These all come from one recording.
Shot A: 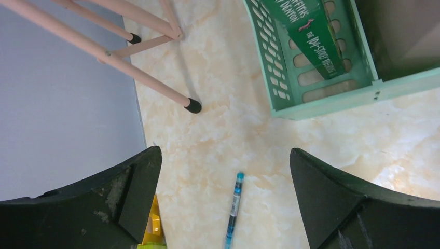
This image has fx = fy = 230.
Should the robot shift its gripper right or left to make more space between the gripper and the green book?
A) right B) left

B

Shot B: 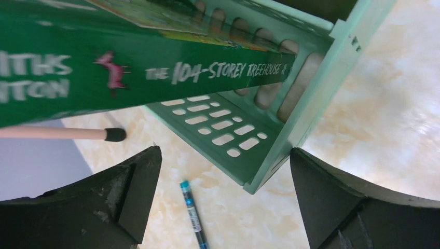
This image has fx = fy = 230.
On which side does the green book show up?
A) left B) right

A

